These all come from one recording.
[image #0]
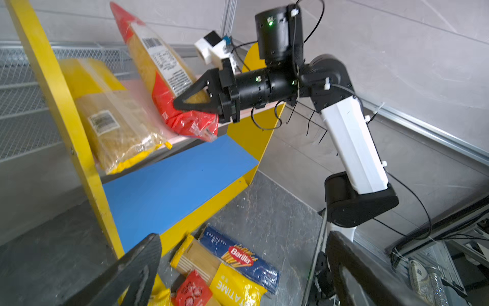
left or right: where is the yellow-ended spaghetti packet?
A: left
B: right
A: left
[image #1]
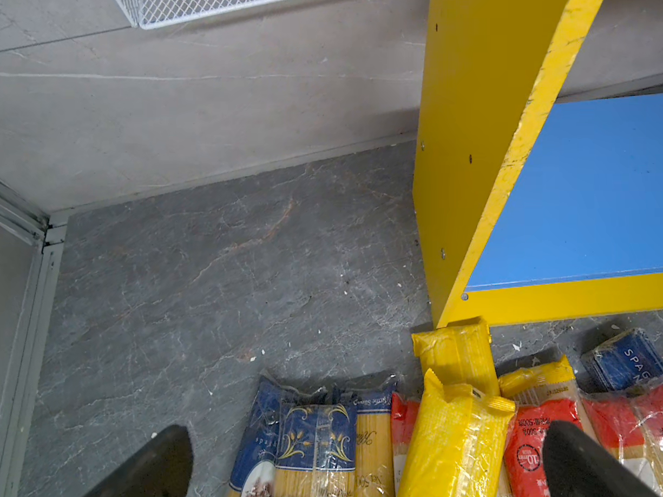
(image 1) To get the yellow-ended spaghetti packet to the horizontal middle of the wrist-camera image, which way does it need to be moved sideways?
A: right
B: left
B: left
